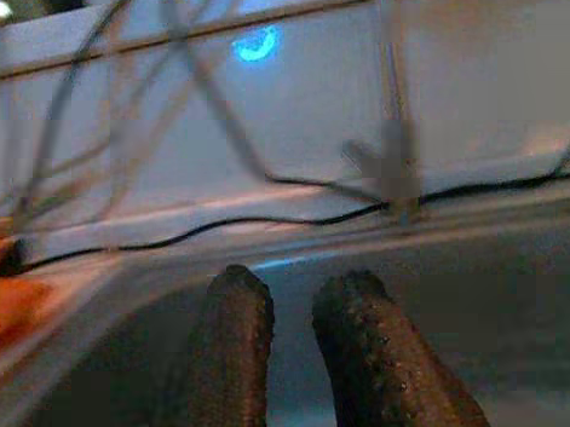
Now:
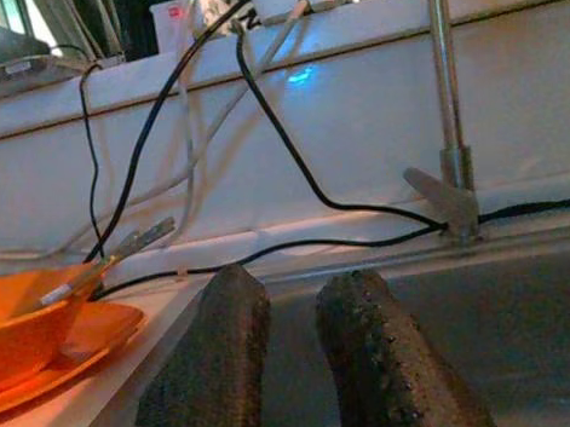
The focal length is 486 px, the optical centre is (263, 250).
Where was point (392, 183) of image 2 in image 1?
[334, 158]
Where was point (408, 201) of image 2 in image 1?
[350, 178]
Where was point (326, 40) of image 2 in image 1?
[265, 1]
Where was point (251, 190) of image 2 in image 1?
[185, 163]
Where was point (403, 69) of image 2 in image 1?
[347, 36]
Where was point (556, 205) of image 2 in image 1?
[500, 186]
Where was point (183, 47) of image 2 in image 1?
[111, 2]
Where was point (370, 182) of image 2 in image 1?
[312, 157]
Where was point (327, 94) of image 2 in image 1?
[267, 61]
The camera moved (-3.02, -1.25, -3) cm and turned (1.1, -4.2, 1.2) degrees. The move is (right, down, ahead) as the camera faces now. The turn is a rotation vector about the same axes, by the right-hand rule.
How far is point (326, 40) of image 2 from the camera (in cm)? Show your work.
Same point in image 1: (265, 1)
Lens distortion: small
Without the rotation = (265, 1) rotated by (-1.1, 4.2, -1.2) degrees = (295, 12)
Shift in x = 295 - 326 = -31 px
Pixels from centre = 295 - 263 = 32 px
Depth = (focal length * move right - pixels from centre * move ahead) / shift = (486 * (-3.02) - 32 * (-3)) / (-31) = (-1467.72 - (-96)) / (-31) = -1371.72 / (-31) = 44.2 cm
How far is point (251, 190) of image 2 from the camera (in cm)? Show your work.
Same point in image 1: (185, 163)
Lens distortion: small
Without the rotation = (185, 163) rotated by (-1.1, 4.2, -1.2) degrees = (220, 175)
Shift in x = 220 - 251 = -31 px
Pixels from centre = 220 - 263 = -43 px
Depth = (focal length * move right - pixels from centre * move ahead) / shift = (486 * (-3.02) - (-43) * (-3)) / (-31) = (-1467.72 - 129) / (-31) = -1596.72 / (-31) = 51.5 cm
